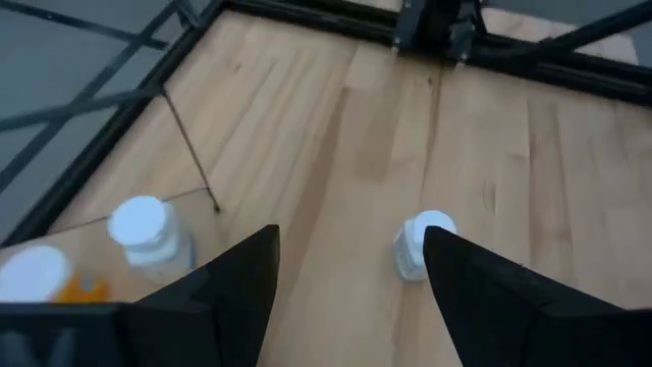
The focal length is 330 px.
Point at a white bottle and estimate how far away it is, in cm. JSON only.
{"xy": [409, 243], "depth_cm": 30.8}
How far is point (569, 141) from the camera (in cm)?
47.0
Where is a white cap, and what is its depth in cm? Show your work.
Pixel: (137, 224)
Opposite edges: (107, 224), (167, 218)
Size in the image = sqrt((167 - 107)^2 + (224 - 218)^2) = 60 px
Actual size ≈ 4.0 cm
Depth = focal length * actual size / size in the image = 330 * 4.0 / 60 = 22.0 cm
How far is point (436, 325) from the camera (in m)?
0.330
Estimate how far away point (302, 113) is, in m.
0.466
